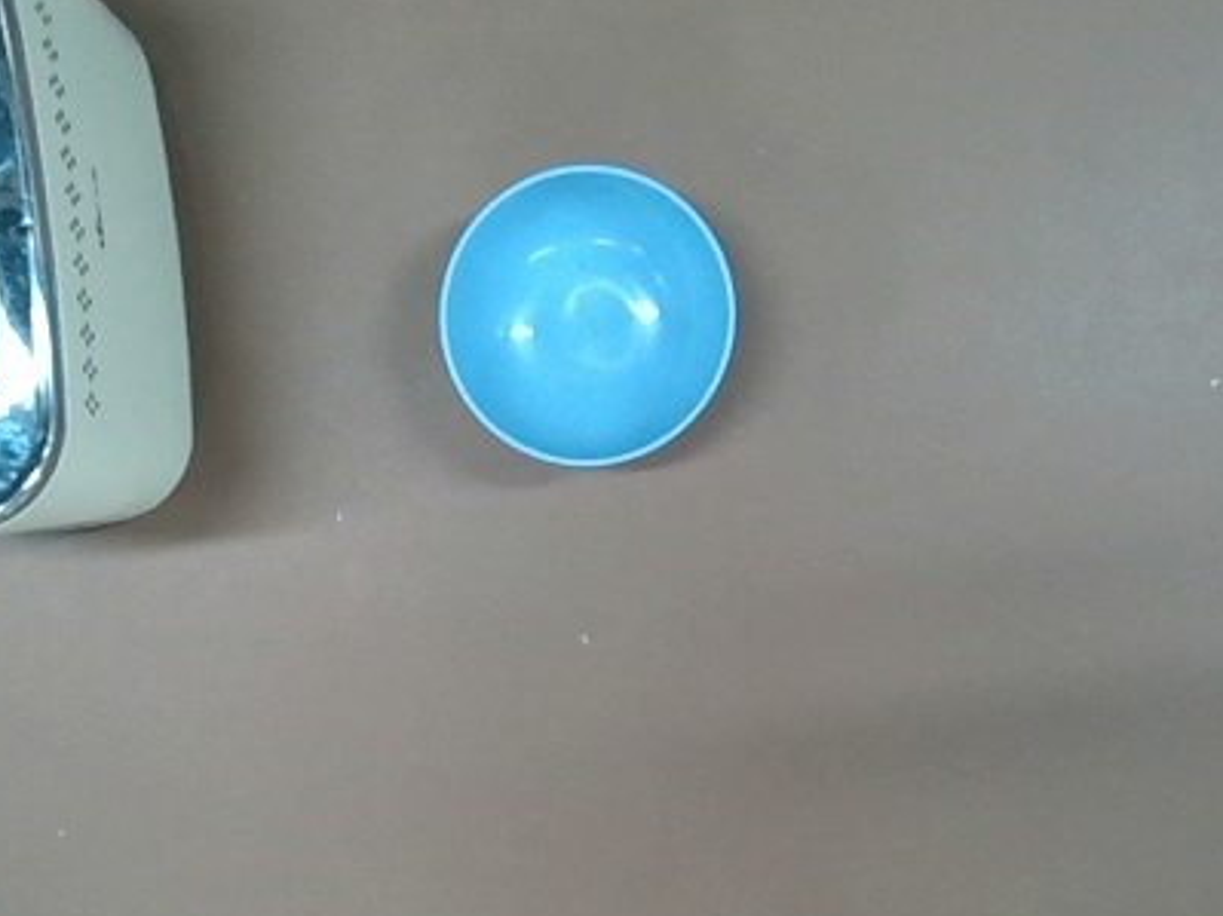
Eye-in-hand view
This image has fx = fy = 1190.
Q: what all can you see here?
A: there's a blue bowl and part of a cream-coloured object with a shiny metal top on a brownish surface.
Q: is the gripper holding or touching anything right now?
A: no, i can't see the gripper holding or touching anything.
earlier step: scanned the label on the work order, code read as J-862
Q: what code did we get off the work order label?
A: the work order label code was J-862.
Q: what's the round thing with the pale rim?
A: a bowl
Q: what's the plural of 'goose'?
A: geese
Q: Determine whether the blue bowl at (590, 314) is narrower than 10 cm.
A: no
